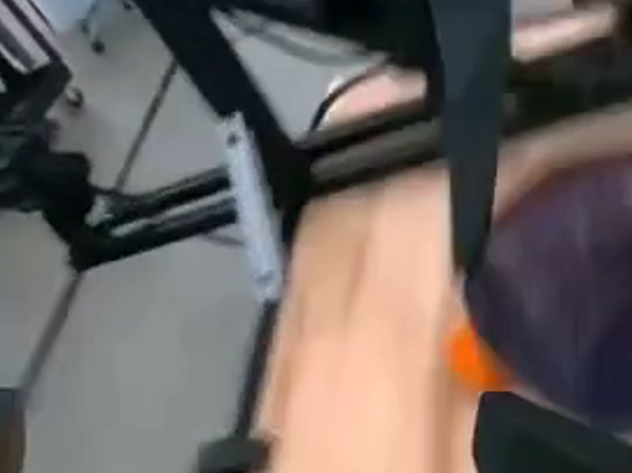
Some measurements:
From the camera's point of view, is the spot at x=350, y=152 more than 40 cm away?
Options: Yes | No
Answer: Yes
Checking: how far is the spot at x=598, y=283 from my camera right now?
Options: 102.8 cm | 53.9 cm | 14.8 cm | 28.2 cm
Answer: 14.8 cm
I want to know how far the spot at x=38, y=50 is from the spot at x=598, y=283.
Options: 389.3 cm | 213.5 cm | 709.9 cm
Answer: 389.3 cm
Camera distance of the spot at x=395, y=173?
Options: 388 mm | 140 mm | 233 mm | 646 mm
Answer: 646 mm
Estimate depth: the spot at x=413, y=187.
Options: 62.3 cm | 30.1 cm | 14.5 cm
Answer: 62.3 cm
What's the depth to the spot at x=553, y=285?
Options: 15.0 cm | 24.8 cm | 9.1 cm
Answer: 15.0 cm
